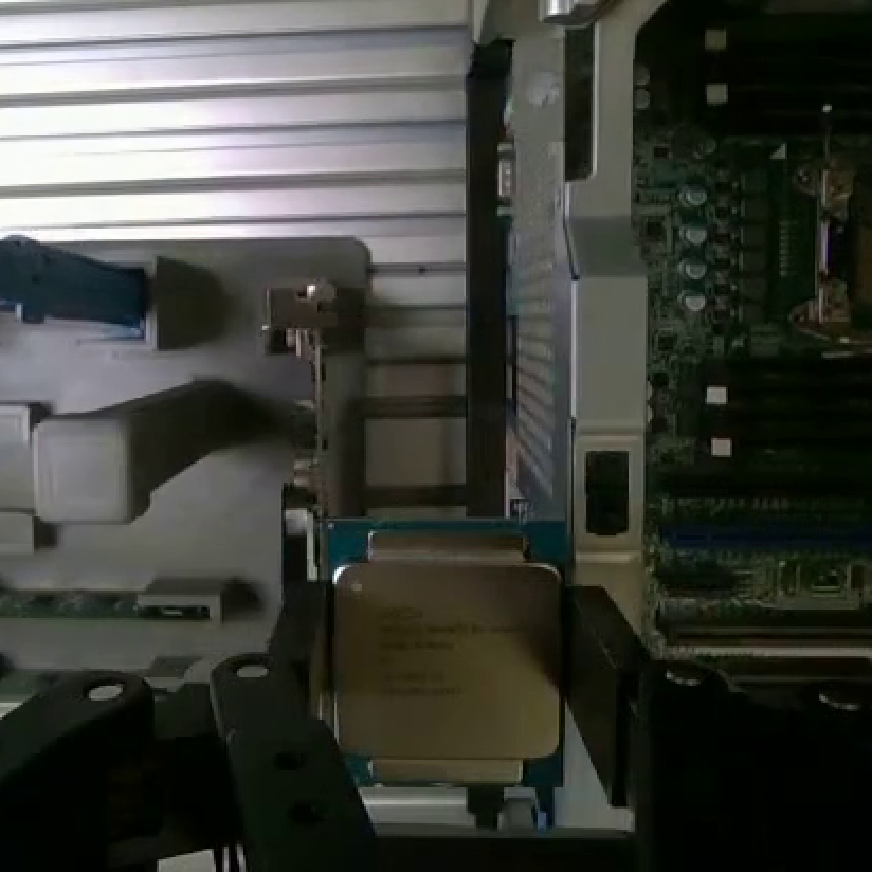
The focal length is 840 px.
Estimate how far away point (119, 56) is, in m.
0.361
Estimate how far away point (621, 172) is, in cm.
20.3
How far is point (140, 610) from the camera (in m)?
0.350
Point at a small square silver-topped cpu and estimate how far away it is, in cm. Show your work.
Location: (447, 648)
Edges: (446, 564), (446, 760)
Apparent size = 760 − 564 = 196 px
Physical size ≈ 3.5 cm
Depth = focal length × physical size ÷ apparent size = 840 × 3.5 ÷ 196 = 15.0 cm
